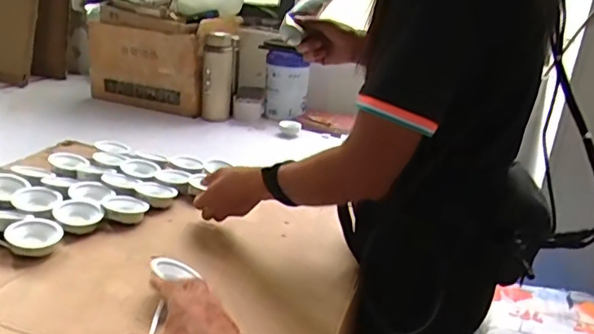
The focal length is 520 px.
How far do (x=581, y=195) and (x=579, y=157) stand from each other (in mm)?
137

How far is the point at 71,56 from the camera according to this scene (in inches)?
75.43

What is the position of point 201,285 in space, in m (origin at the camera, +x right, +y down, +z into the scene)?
(-0.100, 0.125, 0.548)

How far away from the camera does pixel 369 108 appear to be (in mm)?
554

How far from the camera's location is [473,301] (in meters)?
0.86

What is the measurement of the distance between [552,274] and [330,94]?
0.78m

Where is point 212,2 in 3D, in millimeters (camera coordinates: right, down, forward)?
(-276, -538, 1689)

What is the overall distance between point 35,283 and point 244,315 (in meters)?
0.28

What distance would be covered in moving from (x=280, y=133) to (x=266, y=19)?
0.56 metres

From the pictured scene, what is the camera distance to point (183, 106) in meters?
1.56

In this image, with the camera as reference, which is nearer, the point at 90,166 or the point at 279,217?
the point at 279,217

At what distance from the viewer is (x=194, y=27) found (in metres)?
1.49

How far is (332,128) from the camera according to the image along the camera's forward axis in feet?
5.09

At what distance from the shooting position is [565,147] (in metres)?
1.26

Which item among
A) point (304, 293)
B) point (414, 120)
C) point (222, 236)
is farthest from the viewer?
point (222, 236)

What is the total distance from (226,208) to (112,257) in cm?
17.9

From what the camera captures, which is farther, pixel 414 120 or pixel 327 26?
pixel 327 26

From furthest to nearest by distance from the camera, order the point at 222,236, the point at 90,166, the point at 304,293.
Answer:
the point at 90,166 → the point at 222,236 → the point at 304,293

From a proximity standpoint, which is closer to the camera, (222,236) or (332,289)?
(332,289)

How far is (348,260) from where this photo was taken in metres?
0.78

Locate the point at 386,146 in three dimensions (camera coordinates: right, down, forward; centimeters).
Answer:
(10.2, -2.4, 59.3)

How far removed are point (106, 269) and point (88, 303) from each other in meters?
0.07

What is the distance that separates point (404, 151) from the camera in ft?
1.94
